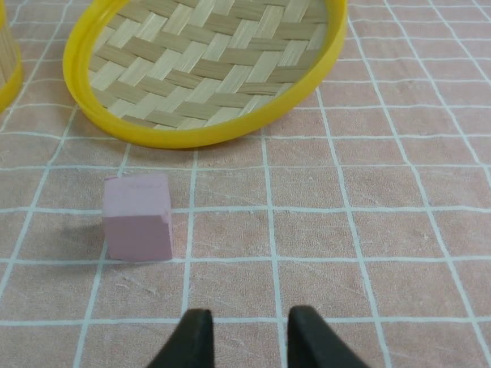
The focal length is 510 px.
<question>Looking at this photo, what's the depth of the small pink cube at [138, 207] (meters)? Round it. Leave out the unit.</question>
<answer>0.27</answer>
<question>To pick up the small pink cube at [138, 207], how wide is it across (meters)? Round it. Leave out the unit.</question>
<answer>0.04</answer>
